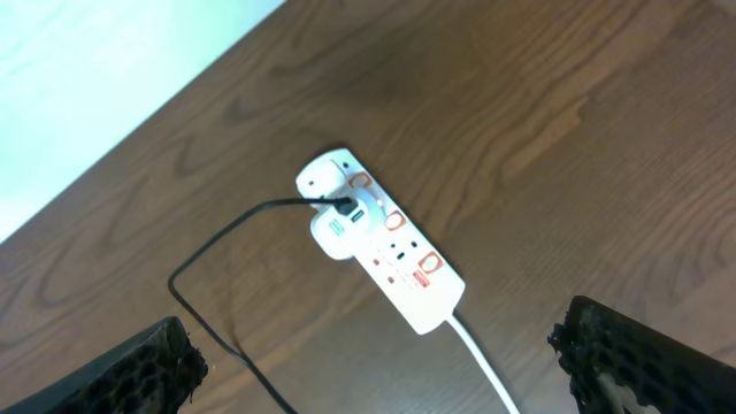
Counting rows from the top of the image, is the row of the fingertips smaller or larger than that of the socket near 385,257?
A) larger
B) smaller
A
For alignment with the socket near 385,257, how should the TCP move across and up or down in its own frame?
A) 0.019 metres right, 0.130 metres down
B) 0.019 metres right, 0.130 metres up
A
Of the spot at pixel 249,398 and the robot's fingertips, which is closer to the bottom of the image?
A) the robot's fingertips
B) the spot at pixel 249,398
B
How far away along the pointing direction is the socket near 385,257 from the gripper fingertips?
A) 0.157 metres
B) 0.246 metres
B
